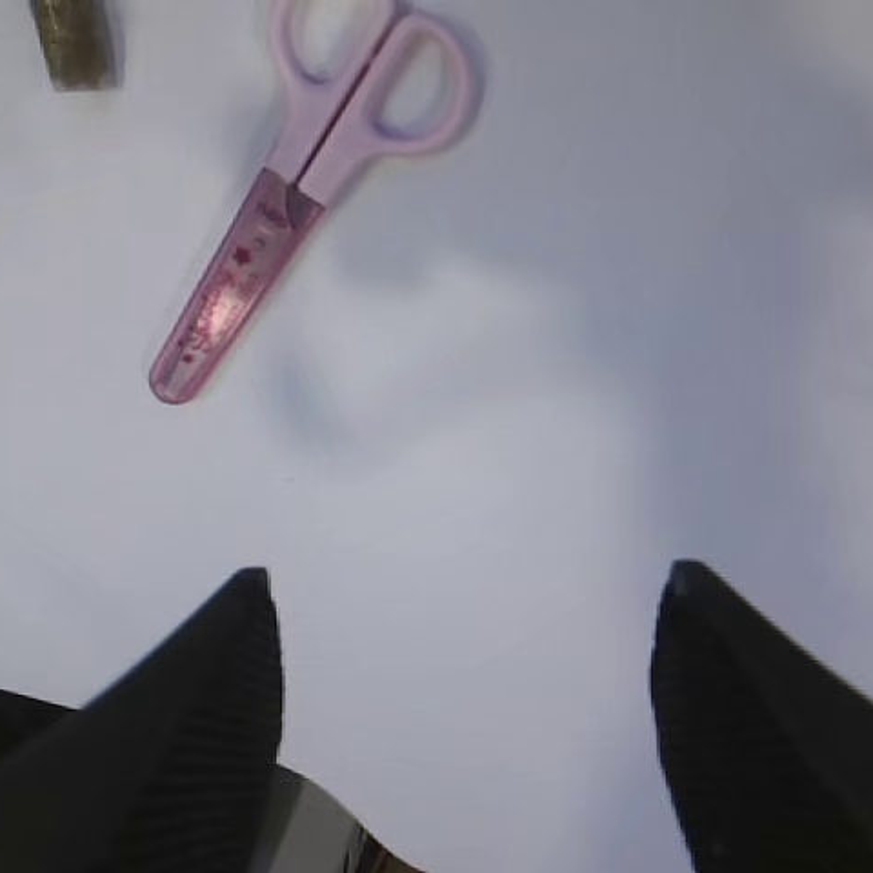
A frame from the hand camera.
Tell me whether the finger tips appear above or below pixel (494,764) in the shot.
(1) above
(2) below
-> (1) above
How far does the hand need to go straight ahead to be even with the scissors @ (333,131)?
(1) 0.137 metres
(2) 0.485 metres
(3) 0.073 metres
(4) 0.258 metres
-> (1) 0.137 metres
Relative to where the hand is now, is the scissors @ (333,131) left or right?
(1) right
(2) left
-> (2) left
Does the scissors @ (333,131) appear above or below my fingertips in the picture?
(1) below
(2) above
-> (2) above
